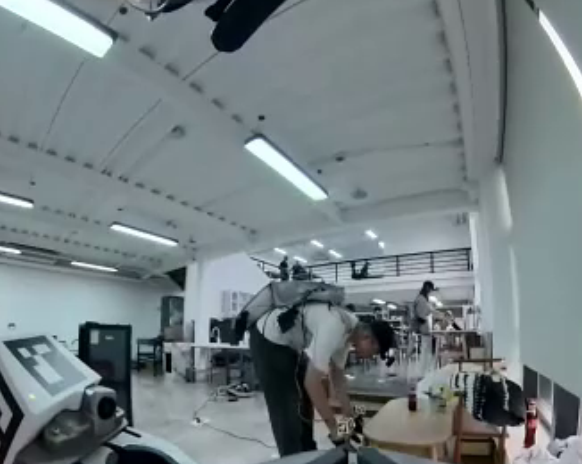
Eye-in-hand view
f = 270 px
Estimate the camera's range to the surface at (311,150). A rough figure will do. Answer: It's 3.01 m away.
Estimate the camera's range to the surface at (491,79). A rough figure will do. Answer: It's 1.48 m away.
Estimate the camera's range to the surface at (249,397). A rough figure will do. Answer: It's 3.67 m away.
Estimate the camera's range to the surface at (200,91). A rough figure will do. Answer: It's 2.35 m away.
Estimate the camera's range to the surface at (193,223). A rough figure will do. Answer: It's 4.88 m away.
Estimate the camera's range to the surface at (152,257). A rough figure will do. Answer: It's 5.53 m away.
